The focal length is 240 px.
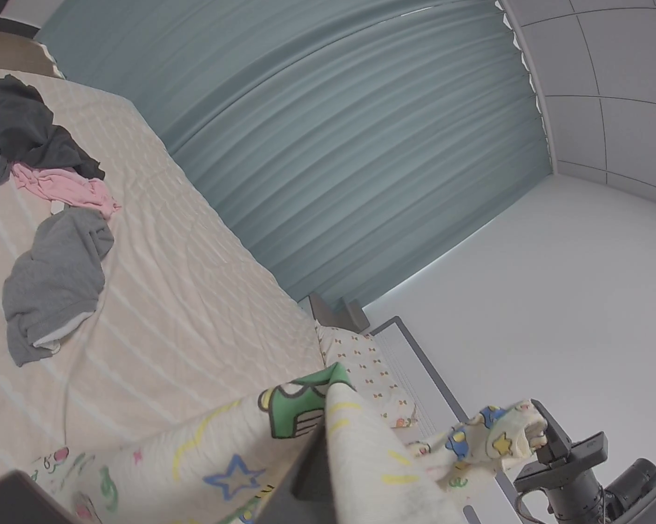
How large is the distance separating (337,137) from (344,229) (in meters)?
0.597

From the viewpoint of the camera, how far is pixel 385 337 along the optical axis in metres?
1.487

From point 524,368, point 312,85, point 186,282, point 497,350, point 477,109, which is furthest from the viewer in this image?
point 477,109

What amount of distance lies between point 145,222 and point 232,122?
920mm

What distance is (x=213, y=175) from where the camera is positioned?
134.7 centimetres

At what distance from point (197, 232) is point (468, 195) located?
5.908 feet

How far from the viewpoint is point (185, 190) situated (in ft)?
3.186

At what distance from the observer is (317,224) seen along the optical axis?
5.220 ft

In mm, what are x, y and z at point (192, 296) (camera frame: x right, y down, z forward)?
(-386, 93, 634)

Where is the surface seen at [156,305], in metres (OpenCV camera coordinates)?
(-0.403, 0.094, 0.495)

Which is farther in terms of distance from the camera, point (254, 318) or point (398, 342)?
point (398, 342)

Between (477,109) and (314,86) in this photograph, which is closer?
(314,86)

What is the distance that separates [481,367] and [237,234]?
62.78 inches

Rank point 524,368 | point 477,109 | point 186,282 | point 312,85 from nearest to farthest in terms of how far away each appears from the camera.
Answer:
point 186,282, point 524,368, point 312,85, point 477,109

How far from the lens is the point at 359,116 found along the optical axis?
134.1 cm

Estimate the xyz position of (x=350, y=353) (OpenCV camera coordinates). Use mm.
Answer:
(118, 491, 1232)

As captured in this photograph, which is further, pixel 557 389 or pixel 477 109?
pixel 477 109

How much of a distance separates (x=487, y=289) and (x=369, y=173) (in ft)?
3.446

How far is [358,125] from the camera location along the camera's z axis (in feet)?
4.478

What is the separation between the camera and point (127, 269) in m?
0.472

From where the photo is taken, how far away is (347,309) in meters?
1.776

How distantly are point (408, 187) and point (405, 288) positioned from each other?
0.750 meters

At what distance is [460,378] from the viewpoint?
3.252 ft
